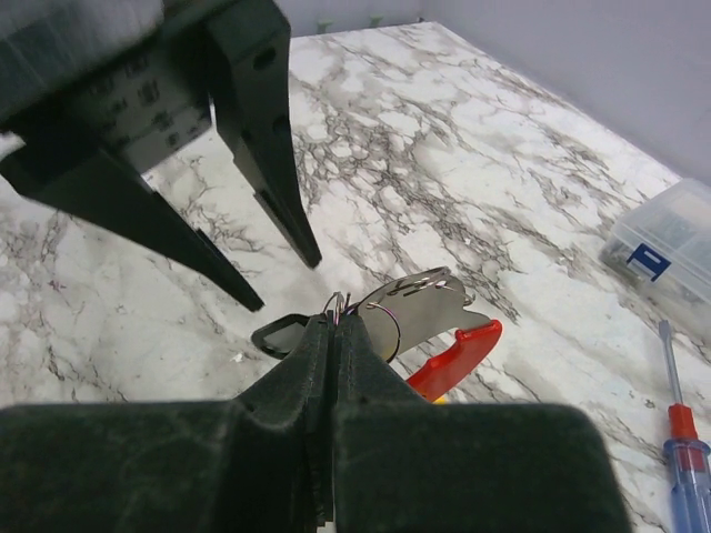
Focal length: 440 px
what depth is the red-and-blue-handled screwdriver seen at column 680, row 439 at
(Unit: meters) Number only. 0.27
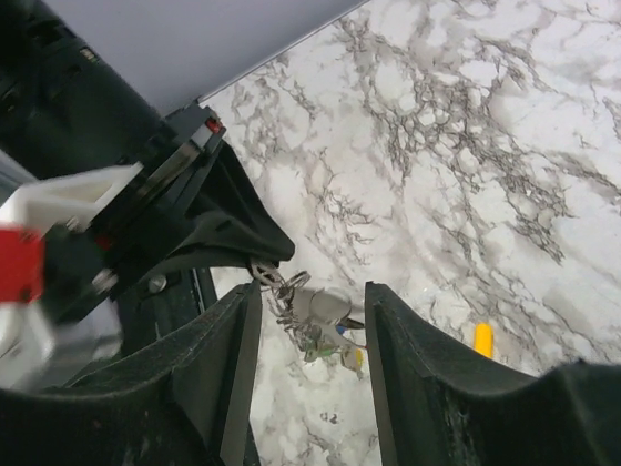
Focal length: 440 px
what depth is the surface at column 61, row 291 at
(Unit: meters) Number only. 0.11
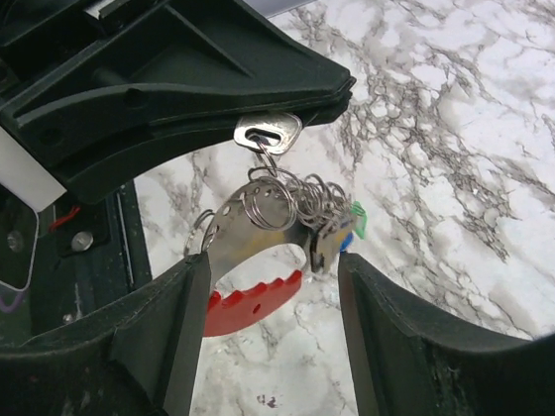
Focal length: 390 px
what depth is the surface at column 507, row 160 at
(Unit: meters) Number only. 0.47
